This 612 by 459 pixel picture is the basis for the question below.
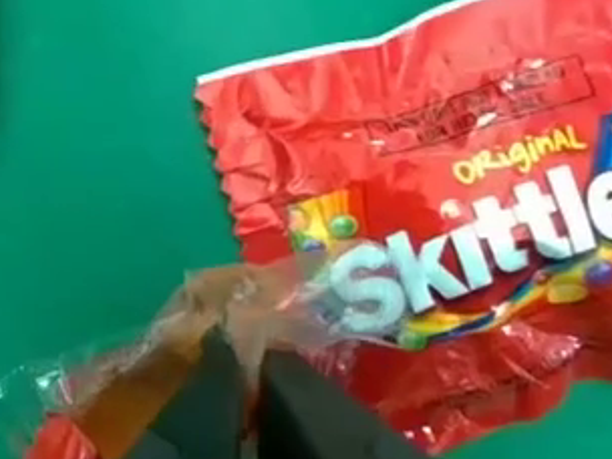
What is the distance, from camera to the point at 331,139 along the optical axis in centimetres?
11.0

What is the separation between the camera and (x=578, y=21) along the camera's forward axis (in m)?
0.116

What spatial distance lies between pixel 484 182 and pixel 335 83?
0.093 feet

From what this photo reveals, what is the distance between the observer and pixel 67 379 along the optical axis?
0.101m

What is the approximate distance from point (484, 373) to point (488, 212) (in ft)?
0.089

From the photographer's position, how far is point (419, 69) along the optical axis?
113 mm

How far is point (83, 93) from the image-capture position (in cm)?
10.4

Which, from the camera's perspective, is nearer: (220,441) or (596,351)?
(220,441)

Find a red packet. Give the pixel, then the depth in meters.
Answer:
(506, 216), 0.110 meters

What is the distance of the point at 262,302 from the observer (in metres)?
0.106

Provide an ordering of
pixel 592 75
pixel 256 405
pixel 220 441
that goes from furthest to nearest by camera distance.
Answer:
pixel 592 75 → pixel 256 405 → pixel 220 441

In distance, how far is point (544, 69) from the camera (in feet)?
0.375

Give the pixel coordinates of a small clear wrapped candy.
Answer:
(145, 367)

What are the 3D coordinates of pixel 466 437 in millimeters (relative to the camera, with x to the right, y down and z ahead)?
(27, 36, 116)

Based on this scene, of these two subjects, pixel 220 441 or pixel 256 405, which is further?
pixel 256 405

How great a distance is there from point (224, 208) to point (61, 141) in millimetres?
29

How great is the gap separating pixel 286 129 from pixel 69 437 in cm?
6.1

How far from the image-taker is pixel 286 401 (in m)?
0.082

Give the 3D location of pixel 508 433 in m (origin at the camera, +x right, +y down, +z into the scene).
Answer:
(0.034, 0.036, 0.119)
